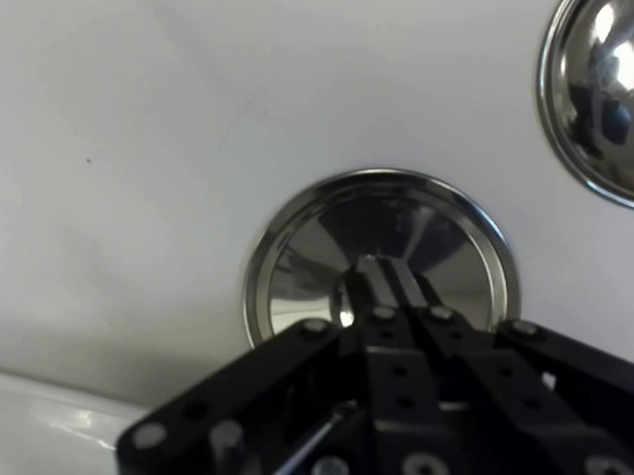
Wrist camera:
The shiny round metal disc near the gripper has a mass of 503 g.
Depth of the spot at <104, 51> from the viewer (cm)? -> 17
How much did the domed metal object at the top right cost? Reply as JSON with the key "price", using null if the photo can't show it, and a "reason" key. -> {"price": null, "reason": "The price can't be told from the photo."}
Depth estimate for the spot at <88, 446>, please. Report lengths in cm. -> 19
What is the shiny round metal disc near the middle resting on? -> A white surface
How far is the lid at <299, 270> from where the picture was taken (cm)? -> 19
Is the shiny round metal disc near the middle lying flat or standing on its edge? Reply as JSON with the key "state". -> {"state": "lying flat"}
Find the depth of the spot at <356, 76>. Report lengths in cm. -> 17
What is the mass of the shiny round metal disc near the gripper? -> The disc has a mass of 503 g.
